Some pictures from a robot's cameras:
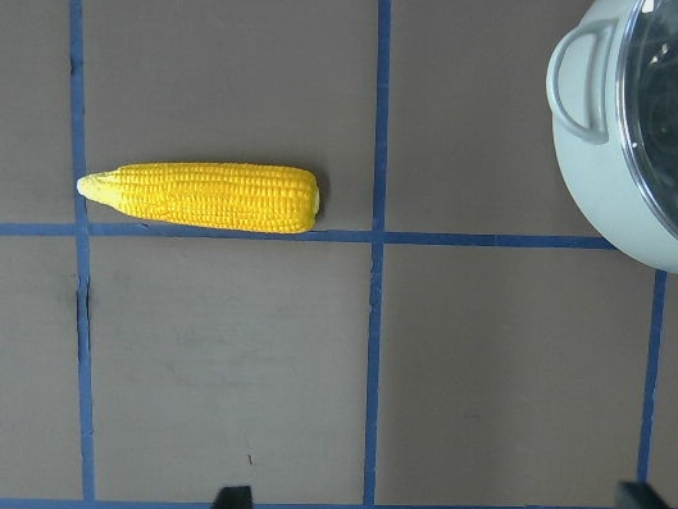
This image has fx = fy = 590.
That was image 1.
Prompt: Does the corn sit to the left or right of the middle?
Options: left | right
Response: left

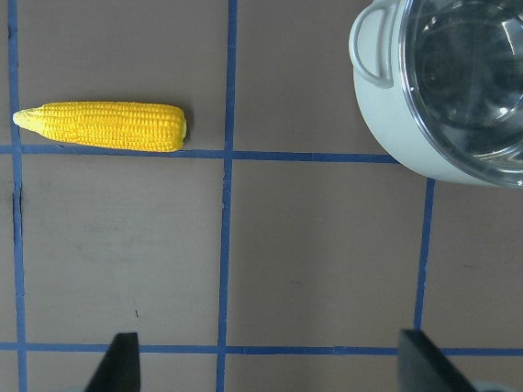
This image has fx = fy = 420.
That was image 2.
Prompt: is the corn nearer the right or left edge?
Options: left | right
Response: left

